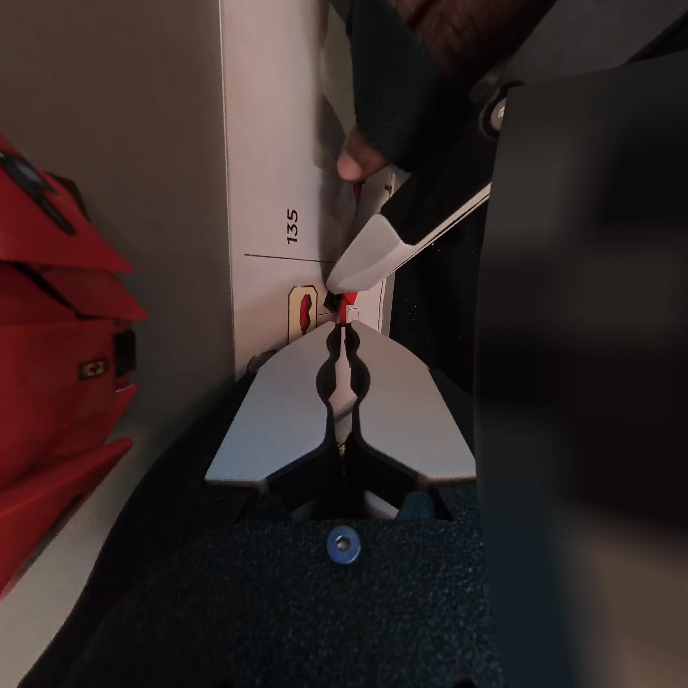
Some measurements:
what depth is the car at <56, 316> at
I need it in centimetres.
about 4.4 cm

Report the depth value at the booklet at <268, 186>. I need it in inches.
about 3.9 in

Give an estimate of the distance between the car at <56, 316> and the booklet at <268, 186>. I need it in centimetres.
about 7.7 cm

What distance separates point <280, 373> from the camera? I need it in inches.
about 3.7 in

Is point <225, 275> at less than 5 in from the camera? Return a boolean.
true

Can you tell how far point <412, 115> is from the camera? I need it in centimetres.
about 7.8 cm

